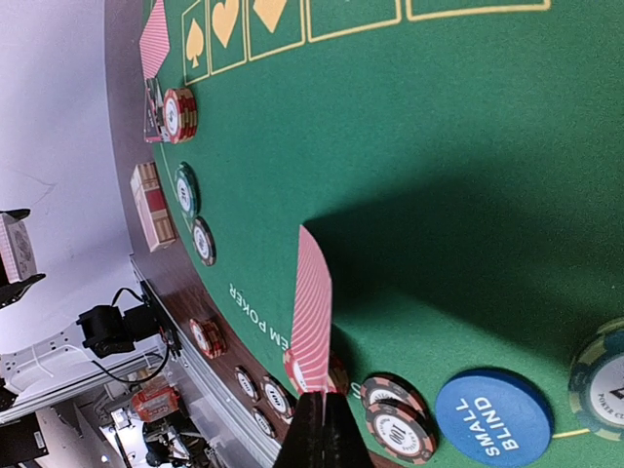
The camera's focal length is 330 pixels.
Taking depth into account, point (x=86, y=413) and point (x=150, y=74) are 5.43 m apart.
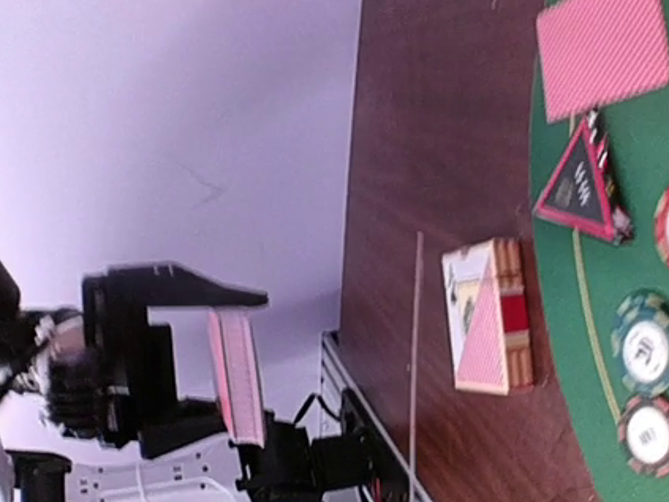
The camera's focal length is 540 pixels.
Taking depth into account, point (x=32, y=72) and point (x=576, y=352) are 0.62 m apart.
